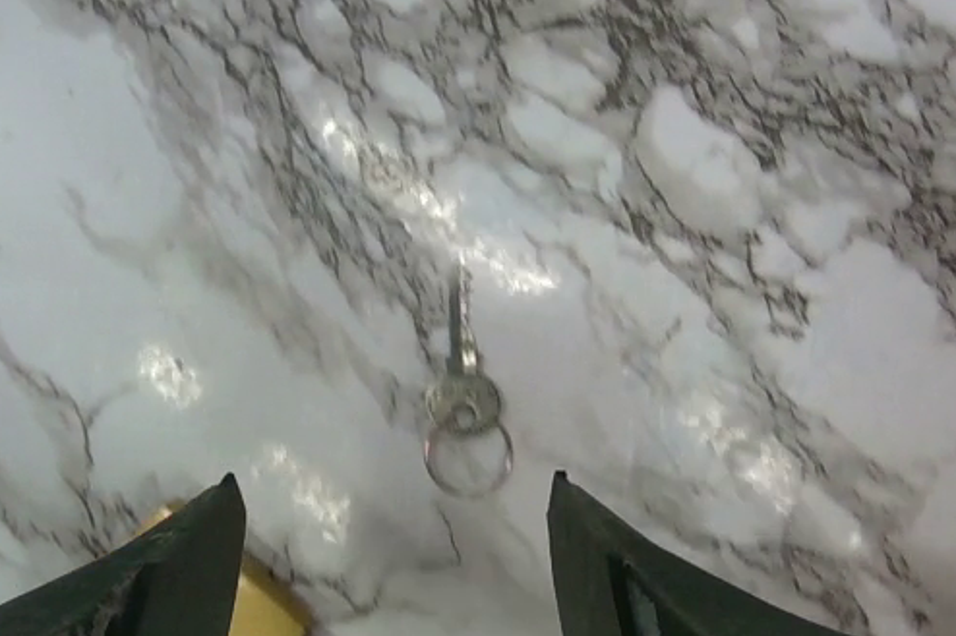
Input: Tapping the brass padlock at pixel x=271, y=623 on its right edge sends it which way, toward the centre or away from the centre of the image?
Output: away from the centre
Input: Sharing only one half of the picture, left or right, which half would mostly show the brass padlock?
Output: left
